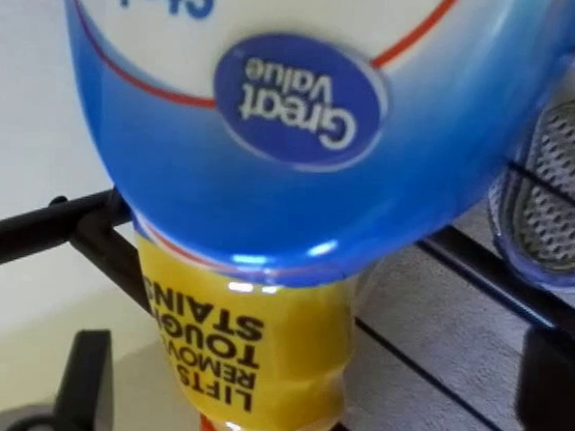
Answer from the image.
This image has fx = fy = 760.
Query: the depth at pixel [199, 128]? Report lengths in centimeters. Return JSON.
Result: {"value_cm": 14.3}
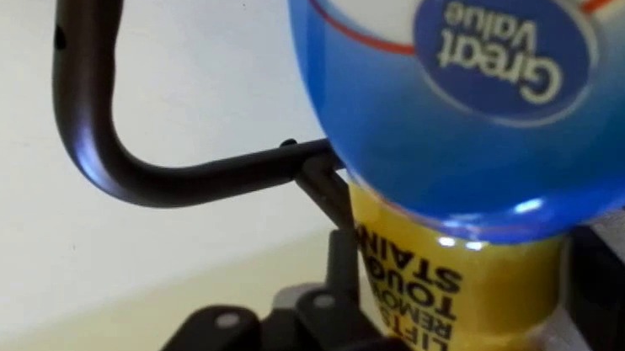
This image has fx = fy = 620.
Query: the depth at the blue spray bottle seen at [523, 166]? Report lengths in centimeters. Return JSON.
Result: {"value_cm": 10.7}
